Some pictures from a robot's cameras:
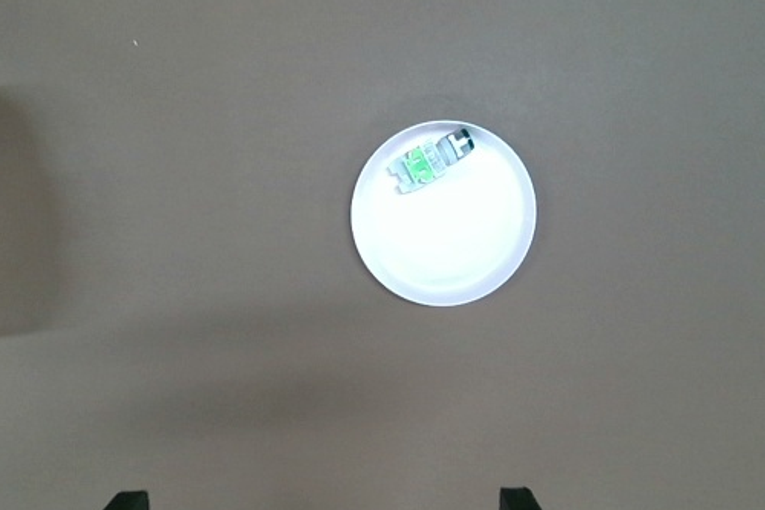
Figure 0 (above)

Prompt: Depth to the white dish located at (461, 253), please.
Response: Looks like 60.9 centimetres.

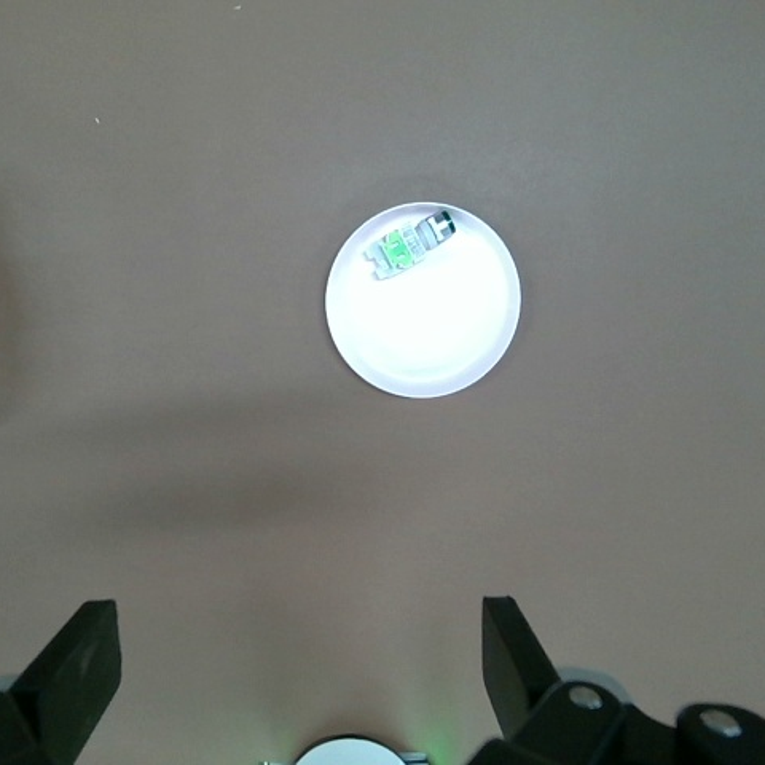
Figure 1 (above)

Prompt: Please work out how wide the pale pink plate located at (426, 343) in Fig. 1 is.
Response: Approximately 18.6 centimetres.

